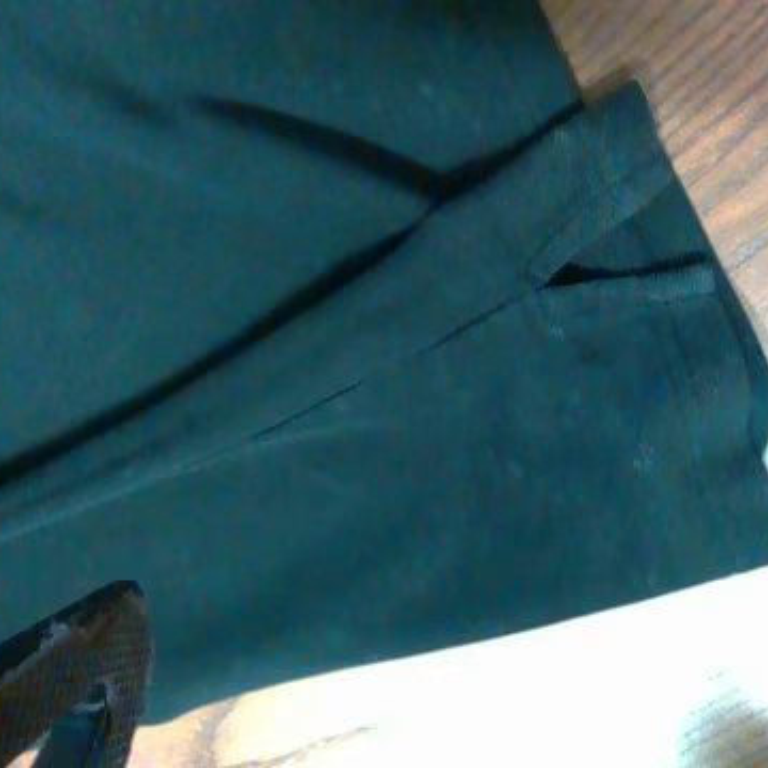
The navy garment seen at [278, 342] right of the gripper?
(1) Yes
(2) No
2
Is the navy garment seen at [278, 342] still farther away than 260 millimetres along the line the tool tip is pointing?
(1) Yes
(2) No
2
